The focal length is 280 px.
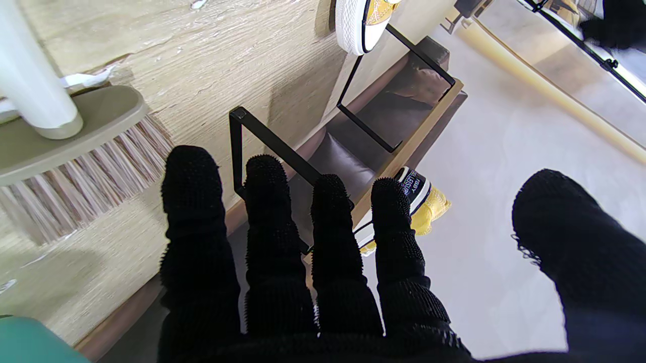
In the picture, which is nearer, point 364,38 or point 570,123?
point 364,38

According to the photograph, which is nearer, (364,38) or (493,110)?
(364,38)

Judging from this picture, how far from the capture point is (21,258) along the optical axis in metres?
0.184

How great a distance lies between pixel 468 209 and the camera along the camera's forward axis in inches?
22.46

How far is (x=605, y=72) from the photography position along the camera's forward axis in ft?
2.850

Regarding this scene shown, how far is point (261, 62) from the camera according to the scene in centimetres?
26.3

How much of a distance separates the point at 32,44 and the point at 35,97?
2.0 centimetres

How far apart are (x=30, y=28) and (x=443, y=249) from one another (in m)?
0.571

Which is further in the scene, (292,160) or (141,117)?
(292,160)

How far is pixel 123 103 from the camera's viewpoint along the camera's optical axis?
147mm

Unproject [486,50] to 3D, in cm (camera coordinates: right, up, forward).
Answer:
(47.4, 39.0, 82.9)

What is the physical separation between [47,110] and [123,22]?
2.20 inches

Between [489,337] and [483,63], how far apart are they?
71.9 centimetres

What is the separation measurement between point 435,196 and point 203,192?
0.244 m

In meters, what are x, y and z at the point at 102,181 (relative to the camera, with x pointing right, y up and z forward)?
(-0.138, -0.001, 0.166)

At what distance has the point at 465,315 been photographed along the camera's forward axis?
1.578 ft

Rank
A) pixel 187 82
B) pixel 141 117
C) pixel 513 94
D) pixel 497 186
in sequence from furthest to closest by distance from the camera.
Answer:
pixel 513 94 → pixel 497 186 → pixel 187 82 → pixel 141 117

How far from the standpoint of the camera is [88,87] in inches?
5.69

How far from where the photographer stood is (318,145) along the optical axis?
59.0cm

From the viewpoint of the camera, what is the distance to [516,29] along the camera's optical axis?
885mm

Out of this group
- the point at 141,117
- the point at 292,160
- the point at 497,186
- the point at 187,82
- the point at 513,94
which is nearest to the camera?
the point at 141,117

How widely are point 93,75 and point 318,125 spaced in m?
0.450

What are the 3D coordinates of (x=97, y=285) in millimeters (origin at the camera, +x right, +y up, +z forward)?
(-252, -115, 295)
